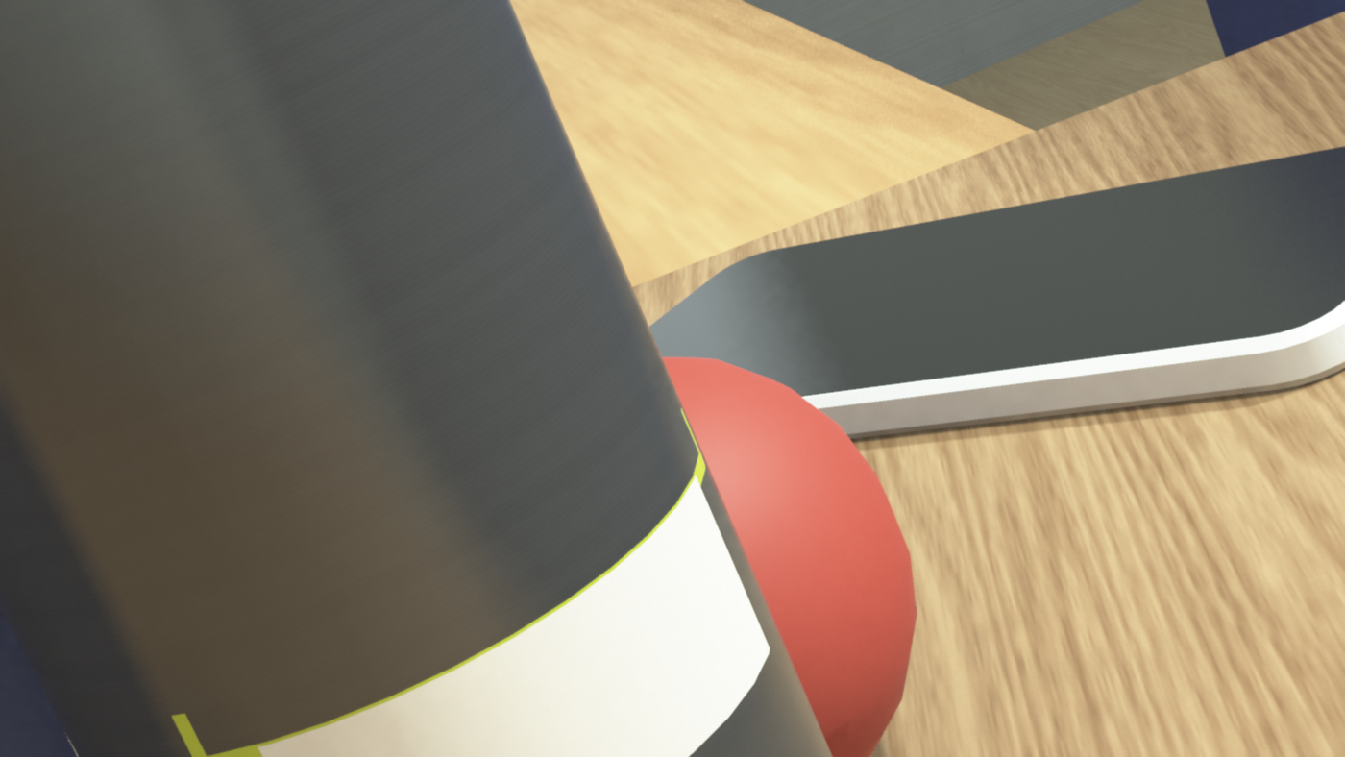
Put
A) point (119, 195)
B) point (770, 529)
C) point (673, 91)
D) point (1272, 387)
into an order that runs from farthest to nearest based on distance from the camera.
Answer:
point (673, 91), point (1272, 387), point (770, 529), point (119, 195)

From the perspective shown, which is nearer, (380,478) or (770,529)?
(380,478)

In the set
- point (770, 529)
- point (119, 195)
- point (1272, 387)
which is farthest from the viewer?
point (1272, 387)

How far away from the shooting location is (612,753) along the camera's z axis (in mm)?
184

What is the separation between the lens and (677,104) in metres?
0.732

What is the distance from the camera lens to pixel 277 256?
17.0cm

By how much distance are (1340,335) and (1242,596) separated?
63 mm

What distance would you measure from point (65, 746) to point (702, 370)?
9.1 cm

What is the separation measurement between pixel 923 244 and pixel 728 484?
0.657ft

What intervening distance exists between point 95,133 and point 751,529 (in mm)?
121

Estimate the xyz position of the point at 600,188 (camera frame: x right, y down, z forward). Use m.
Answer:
(-0.018, -0.048, 0.669)

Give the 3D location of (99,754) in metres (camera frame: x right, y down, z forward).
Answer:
(-0.041, 0.027, 0.189)

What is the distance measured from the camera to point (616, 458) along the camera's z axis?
186mm

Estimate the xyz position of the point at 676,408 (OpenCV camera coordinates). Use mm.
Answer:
(0, 2, 197)

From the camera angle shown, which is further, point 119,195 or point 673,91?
point 673,91

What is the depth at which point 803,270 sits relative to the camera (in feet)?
1.587

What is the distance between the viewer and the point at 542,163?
18.5 centimetres

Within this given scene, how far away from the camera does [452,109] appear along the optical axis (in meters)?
0.177

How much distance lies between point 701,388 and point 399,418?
11.4cm

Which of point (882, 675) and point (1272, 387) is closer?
point (882, 675)

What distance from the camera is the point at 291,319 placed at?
0.560 ft

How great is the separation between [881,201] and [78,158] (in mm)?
384

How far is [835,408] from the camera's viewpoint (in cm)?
41.1
